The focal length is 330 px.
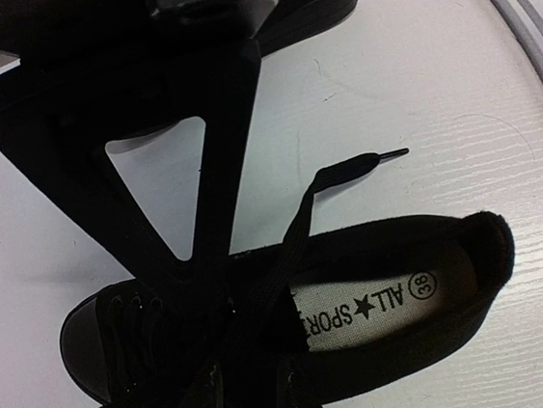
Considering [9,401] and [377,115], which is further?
[9,401]

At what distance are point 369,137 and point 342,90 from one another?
4.0 centimetres

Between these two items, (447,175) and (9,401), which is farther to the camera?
(9,401)

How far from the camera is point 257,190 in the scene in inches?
7.88

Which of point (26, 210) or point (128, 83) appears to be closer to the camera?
point (128, 83)

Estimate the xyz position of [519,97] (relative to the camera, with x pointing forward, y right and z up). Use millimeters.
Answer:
(154, 152, 64)

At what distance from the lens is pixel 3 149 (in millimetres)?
58

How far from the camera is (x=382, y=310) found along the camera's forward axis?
0.443ft

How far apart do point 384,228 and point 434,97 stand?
0.355 ft

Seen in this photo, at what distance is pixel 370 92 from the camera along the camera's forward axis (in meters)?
0.19

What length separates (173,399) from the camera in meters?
0.13

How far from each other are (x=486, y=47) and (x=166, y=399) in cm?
28.2

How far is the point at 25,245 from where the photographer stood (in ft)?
0.94

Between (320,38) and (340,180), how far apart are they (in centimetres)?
12.3

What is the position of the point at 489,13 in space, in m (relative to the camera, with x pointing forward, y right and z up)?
(0.177, 0.163, 0.139)

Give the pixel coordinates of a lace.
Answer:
(297, 227)

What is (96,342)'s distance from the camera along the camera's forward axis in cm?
15.8

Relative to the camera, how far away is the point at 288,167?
0.20m
